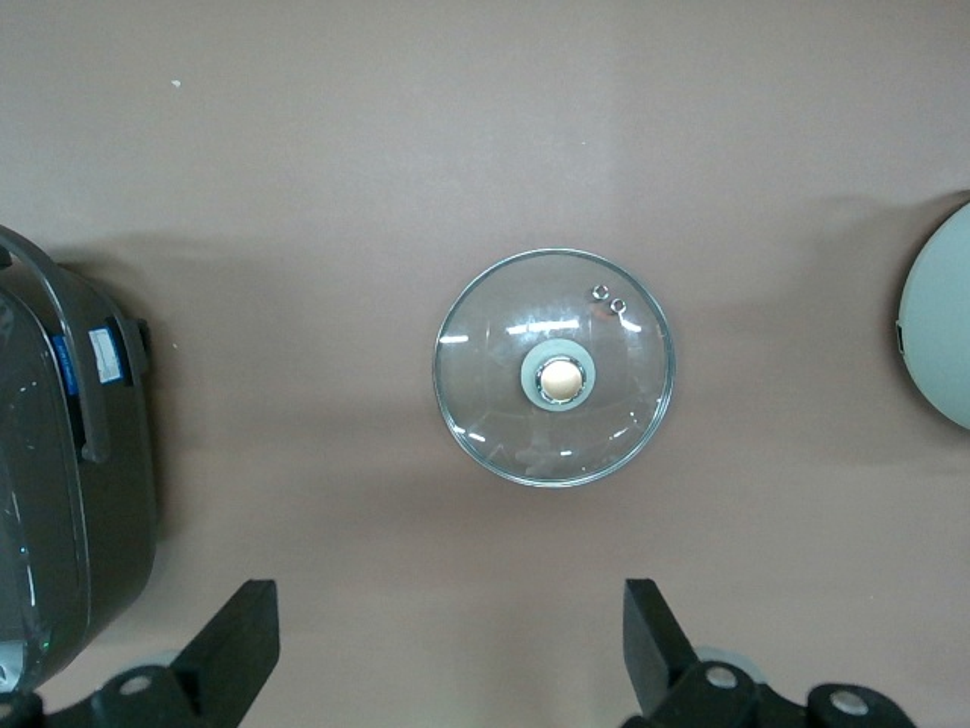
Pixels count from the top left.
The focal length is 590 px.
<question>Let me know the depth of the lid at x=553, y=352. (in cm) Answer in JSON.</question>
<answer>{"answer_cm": 55.3}</answer>
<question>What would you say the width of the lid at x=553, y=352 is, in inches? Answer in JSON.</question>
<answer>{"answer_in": 9.4}</answer>
